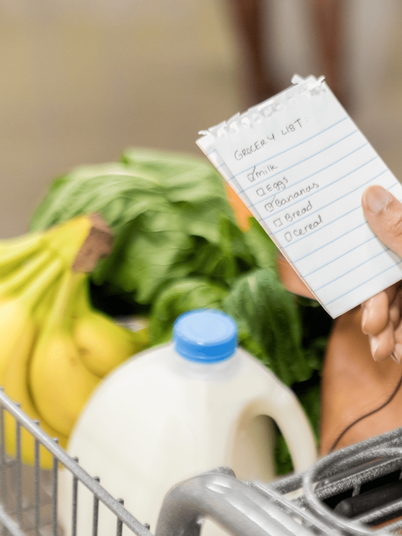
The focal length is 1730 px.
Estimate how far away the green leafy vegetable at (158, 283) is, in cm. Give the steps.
Endpoints: (95, 164), (317, 440)
True span ≈ 22.9 cm
Span in the image = √((317 − 95)² + (440 − 164)²) = 354 px
Distance from the camera = focal length × true span / span in the image = 1730 × 22.9 / 354 = 111.9 cm
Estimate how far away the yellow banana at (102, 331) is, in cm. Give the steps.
Endpoints: (77, 289), (144, 346)
True span ≈ 5.5 cm
Span in the image = √((144 − 77)² + (346 − 289)²) = 88 px
Distance from the camera = focal length × true span / span in the image = 1730 × 5.5 / 88 = 108.1 cm
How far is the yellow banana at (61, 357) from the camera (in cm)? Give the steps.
Endpoints: (70, 271), (65, 437)
True span ≈ 10.3 cm
Span in the image = √((70 − 65)² + (437 − 271)²) = 166 px
Distance from the camera = focal length × true span / span in the image = 1730 × 10.3 / 166 = 107.3 cm
